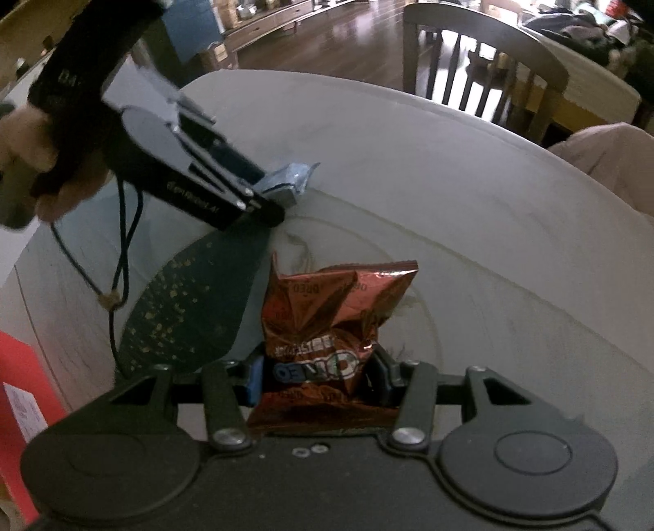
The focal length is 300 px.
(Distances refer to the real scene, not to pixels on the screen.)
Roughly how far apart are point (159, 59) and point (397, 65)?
5.540 ft

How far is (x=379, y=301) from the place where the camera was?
128 mm

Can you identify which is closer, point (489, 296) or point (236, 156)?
point (489, 296)

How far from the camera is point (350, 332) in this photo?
0.122 m

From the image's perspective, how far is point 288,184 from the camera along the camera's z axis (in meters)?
0.208

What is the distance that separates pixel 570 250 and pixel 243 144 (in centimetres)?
33.9

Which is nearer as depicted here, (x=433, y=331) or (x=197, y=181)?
(x=197, y=181)

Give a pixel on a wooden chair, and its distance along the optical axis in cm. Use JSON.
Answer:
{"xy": [490, 61], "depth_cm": 130.2}

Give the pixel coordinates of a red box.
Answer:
(16, 387)

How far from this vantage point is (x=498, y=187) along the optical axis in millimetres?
233

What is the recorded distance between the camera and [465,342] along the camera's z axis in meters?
0.183

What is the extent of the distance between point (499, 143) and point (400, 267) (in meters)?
0.240

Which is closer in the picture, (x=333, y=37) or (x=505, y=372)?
(x=505, y=372)

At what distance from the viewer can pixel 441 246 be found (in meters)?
0.216

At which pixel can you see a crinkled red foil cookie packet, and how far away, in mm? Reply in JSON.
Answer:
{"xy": [327, 310], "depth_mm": 125}

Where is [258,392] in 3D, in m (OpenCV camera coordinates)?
(-0.024, 0.042, 0.106)

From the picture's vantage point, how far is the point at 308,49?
2014 mm

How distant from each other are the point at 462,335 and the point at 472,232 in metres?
0.085

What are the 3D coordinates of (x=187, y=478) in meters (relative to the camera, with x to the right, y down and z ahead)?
(-0.024, 0.036, 0.042)

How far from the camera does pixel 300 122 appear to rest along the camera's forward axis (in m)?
0.303
